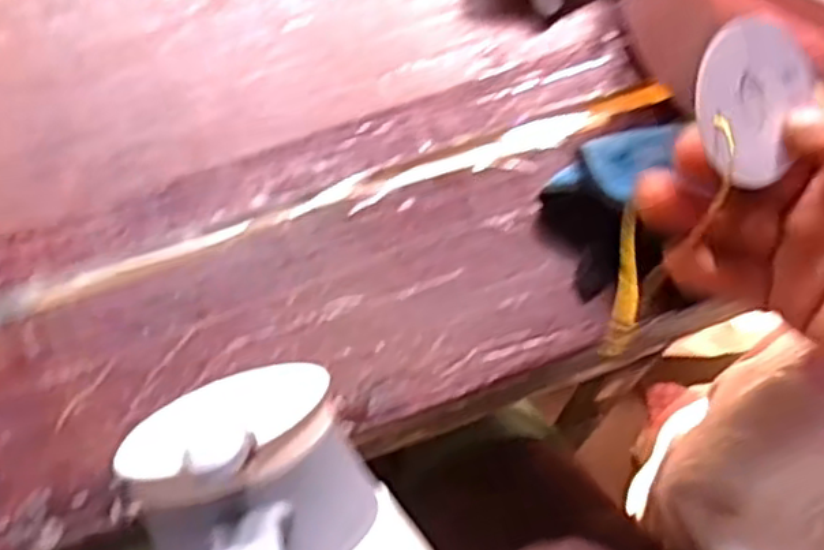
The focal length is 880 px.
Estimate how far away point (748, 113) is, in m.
0.273
